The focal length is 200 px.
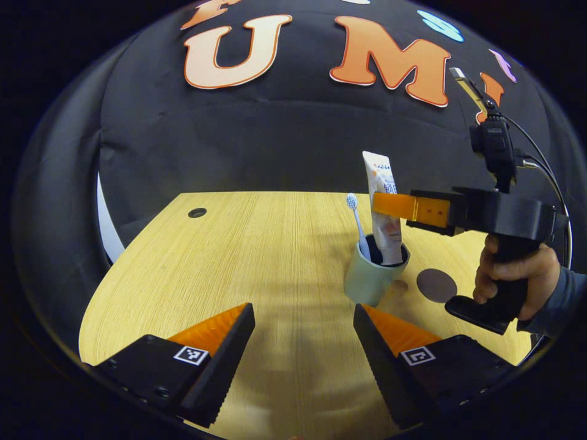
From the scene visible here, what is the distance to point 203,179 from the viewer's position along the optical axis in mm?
636

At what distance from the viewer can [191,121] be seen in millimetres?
492

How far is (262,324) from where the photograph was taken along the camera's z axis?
0.24 meters

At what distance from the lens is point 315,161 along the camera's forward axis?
0.59 meters

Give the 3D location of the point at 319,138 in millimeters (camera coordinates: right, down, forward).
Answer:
(75, -280, 540)

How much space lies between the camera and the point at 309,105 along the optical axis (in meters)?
0.47

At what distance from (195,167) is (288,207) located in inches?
14.62

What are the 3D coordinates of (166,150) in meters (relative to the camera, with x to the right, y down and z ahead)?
(-0.457, -0.280, 0.547)

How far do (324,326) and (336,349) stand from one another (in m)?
0.04

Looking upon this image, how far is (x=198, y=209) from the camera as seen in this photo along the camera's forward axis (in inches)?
21.89

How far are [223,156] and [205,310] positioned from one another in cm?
52.3

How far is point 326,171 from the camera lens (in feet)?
2.01

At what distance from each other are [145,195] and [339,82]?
859mm

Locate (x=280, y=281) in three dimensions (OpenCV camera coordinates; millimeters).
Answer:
(-22, 117, 312)

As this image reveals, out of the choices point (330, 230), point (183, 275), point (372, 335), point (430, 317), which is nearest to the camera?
point (372, 335)

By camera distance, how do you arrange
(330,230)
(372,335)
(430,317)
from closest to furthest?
(372,335) < (430,317) < (330,230)

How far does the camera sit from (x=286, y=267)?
34.2 centimetres

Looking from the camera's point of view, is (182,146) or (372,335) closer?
(372,335)

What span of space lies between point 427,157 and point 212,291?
2.516 ft

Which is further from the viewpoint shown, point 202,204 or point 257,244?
point 202,204

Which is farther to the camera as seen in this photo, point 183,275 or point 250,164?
point 250,164

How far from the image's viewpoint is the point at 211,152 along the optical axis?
57.2 cm

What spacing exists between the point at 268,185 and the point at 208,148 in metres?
0.25
